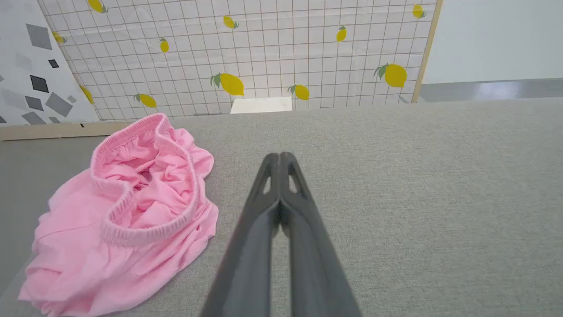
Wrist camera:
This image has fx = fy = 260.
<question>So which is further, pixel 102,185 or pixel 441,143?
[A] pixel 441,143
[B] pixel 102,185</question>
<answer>A</answer>
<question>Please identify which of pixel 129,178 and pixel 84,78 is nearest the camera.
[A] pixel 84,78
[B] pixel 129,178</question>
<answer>B</answer>
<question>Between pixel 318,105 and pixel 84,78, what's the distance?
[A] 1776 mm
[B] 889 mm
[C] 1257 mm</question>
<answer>B</answer>
